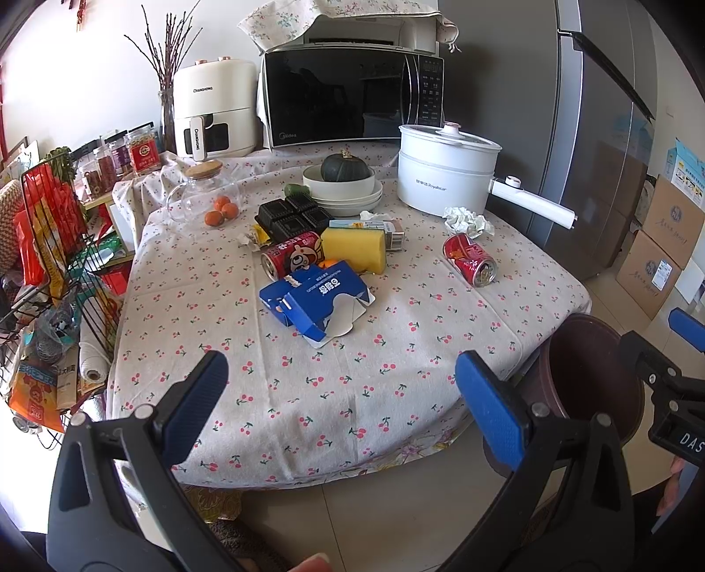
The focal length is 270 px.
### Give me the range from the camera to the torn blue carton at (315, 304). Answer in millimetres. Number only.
304

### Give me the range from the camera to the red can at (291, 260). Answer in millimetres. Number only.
369

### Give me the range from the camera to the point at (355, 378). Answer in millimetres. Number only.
269

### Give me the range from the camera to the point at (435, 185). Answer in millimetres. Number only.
492

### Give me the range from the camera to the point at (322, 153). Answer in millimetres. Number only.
638

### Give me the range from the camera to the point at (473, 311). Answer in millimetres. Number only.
325

